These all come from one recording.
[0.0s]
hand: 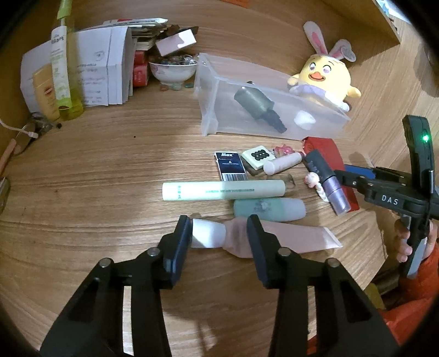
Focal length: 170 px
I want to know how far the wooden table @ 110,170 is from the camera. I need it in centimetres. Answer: 14.7
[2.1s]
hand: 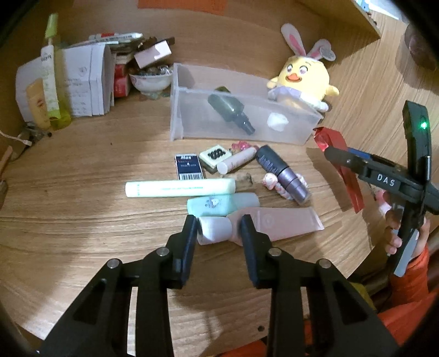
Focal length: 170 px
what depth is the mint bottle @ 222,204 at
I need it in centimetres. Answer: 15.7
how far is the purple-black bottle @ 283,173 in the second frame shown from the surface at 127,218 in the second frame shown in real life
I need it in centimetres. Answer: 17.9
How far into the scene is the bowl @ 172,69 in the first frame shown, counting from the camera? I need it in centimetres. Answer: 25.2
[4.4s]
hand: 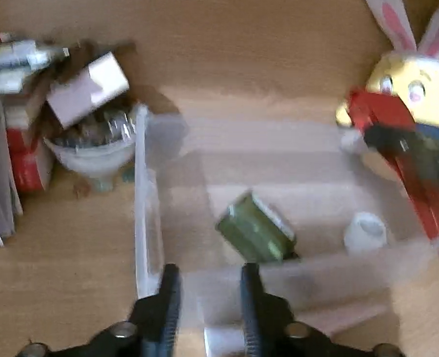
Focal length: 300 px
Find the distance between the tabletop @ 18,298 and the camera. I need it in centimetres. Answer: 17.9
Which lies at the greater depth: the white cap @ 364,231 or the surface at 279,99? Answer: surface at 279,99
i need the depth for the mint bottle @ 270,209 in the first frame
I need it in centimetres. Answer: 14.1
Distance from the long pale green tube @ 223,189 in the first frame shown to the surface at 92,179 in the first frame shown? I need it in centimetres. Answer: 13.1
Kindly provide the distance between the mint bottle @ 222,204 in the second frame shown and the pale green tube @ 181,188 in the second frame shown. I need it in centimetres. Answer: 4.2
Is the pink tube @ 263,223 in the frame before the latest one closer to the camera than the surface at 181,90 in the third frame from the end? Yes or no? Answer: yes
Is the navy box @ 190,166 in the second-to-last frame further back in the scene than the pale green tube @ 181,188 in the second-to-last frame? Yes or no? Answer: yes
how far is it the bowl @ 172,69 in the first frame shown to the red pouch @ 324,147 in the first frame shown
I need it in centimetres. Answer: 28.6
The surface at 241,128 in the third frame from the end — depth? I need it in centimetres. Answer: 22.0
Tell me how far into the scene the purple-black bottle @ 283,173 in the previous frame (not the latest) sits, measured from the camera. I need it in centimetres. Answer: 19.4
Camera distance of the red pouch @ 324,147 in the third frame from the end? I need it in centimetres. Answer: 21.5
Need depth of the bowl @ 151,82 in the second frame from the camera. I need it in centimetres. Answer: 27.7
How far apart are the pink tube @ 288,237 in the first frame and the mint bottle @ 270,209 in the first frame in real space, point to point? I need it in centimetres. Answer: 3.0
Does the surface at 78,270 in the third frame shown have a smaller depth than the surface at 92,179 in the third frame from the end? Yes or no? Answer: no
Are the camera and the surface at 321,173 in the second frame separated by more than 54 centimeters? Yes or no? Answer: no
